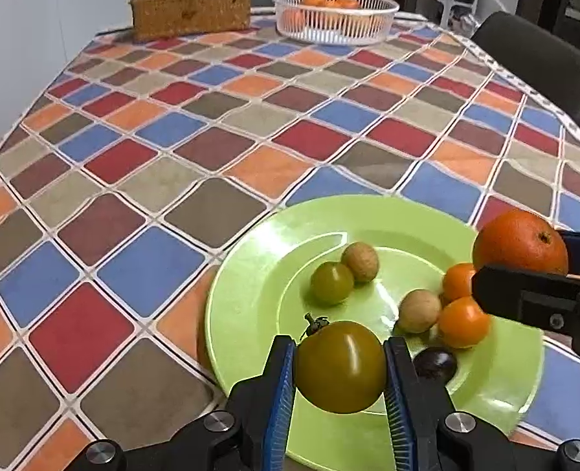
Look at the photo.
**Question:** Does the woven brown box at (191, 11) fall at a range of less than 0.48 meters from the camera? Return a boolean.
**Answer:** false

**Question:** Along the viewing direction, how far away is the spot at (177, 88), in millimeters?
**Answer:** The depth is 542 millimeters.

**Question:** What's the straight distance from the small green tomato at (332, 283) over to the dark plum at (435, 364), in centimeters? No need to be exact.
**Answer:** About 8 centimeters, straight-line.

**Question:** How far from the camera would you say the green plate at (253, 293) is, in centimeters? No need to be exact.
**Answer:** Estimated at 26 centimeters.

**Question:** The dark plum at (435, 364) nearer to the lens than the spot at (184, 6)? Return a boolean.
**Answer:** true

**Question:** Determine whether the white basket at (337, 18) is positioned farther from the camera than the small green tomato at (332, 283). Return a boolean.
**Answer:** true

